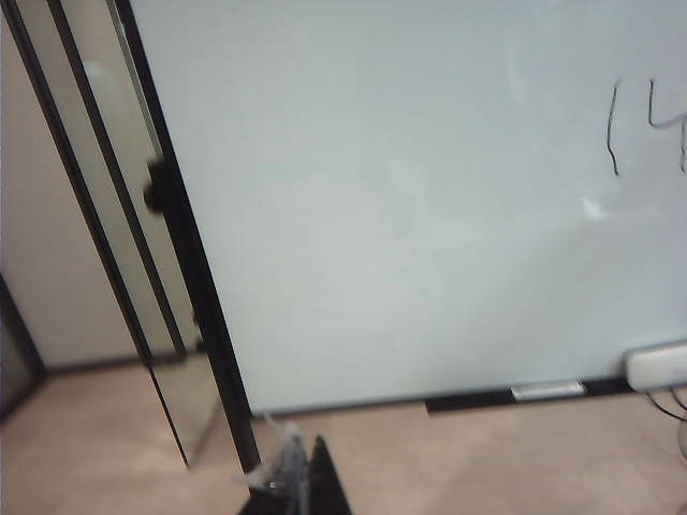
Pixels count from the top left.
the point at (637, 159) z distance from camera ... 647 millimetres
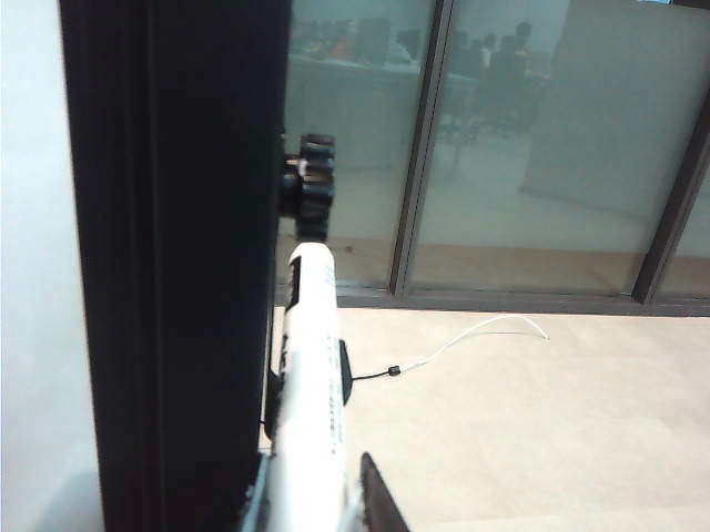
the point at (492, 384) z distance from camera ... 1575 millimetres
